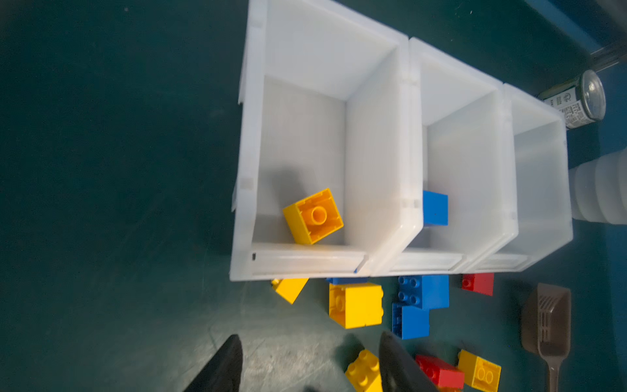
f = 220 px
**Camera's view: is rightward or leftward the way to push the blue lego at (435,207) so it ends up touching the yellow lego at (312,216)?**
leftward

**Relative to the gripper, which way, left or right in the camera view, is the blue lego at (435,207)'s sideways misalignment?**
right

